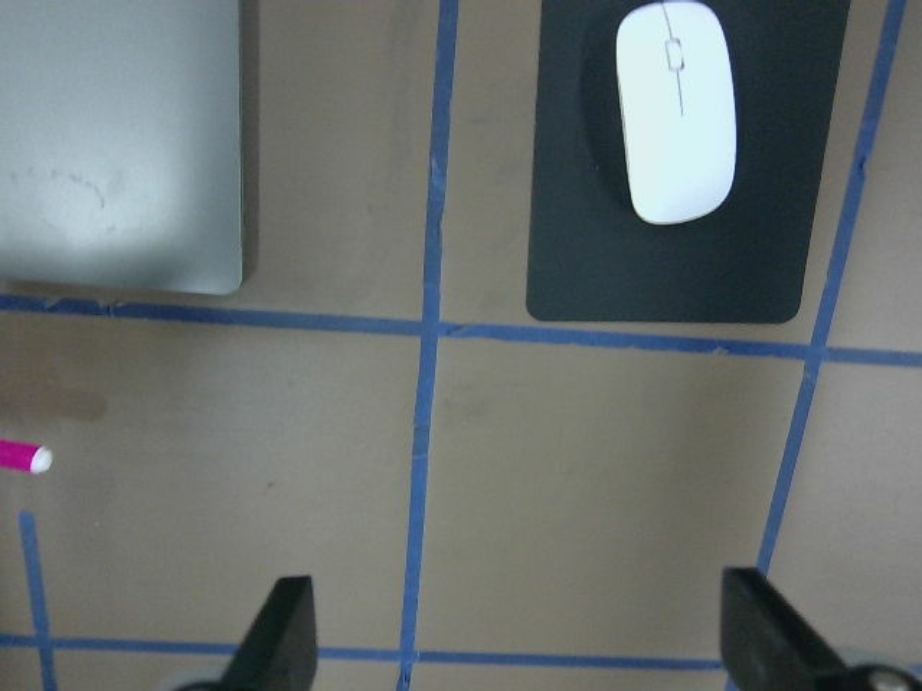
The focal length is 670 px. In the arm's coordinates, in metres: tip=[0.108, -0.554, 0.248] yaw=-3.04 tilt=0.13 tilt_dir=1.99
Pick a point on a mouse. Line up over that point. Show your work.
Mouse: at (677, 100)
Going straight down, the gripper lands at: (467, 347)
Gap right in the picture ≈ 0.109 m
Gap up in the picture ≈ 0.134 m
Picture right, in the arm's axes = (cos(yaw), sin(yaw)) = (cos(-3.04), sin(-3.04)) = (-0.995, -0.101)
Picture up, in the arm's axes = (-sin(yaw), cos(yaw)) = (0.101, -0.995)
Move = gap right * picture right + gap up * picture up = 0.109 * (-0.995, -0.101) + 0.134 * (0.101, -0.995) = (-0.095, -0.144) m
Target = tip + move = (0.108, -0.554) + (-0.095, -0.144) = (0.013, -0.698) m
Distance to move = sqrt((-0.095)^2 + (-0.144)^2) = 0.173 m
Lined up before moving (within 0.02 m)? 0.173 >= 0.02, so no
